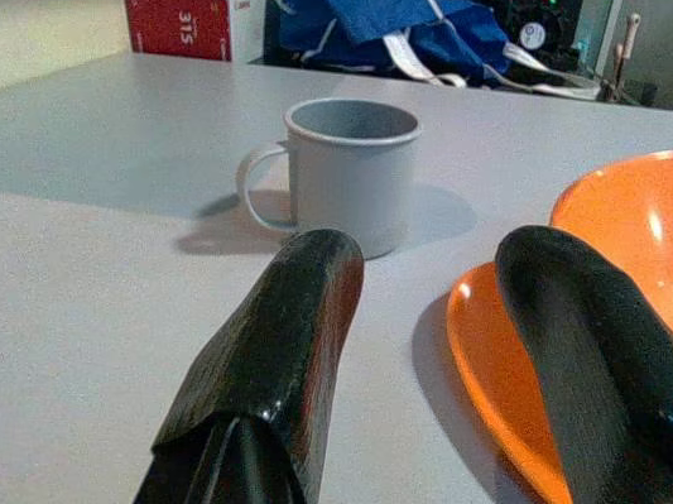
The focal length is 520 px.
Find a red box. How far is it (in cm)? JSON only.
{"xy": [196, 24], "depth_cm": 71.5}
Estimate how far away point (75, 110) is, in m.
0.51
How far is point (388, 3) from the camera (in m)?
0.75
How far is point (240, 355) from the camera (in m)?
0.06
